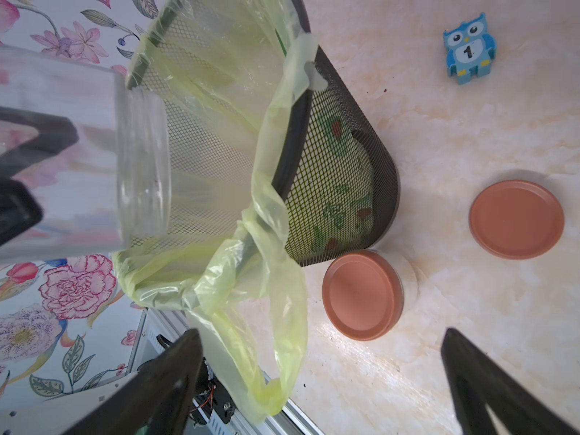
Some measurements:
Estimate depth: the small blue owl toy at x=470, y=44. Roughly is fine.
About 12 in.
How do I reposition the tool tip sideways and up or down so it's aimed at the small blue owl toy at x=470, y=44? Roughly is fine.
Move 7 in right and 5 in up to align with the small blue owl toy at x=470, y=44.
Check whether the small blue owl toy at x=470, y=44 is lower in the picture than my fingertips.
No.
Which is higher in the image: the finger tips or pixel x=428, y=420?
The finger tips are higher in the image.
